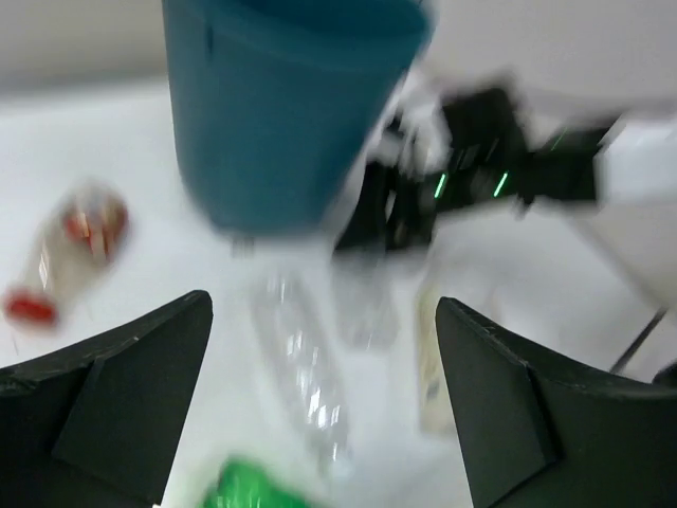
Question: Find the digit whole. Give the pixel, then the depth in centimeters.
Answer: No digit whole in view, so I can't say.

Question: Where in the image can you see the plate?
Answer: I can't tell, because I don't see any plate.

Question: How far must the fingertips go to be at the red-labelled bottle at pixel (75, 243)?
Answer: 36.4 centimeters

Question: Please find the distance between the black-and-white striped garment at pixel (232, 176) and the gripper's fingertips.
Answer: There isn't a black-and-white striped garment in this view.

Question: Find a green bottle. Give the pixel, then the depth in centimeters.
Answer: (250, 487), 32.2 centimeters

